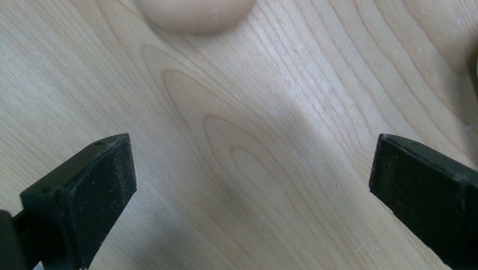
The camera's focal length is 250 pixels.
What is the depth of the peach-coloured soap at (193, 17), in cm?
11.5
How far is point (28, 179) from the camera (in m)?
0.12
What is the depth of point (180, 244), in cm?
13.8
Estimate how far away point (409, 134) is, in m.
0.13
